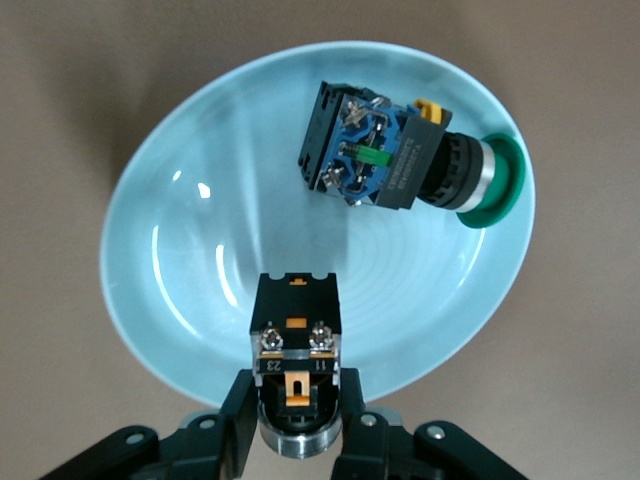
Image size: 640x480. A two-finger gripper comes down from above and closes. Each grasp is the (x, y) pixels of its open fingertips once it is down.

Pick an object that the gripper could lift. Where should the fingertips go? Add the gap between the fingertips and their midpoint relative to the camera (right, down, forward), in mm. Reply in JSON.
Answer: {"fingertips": [[410, 222], [539, 160]], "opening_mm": 63, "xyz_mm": [67, -24, 172]}

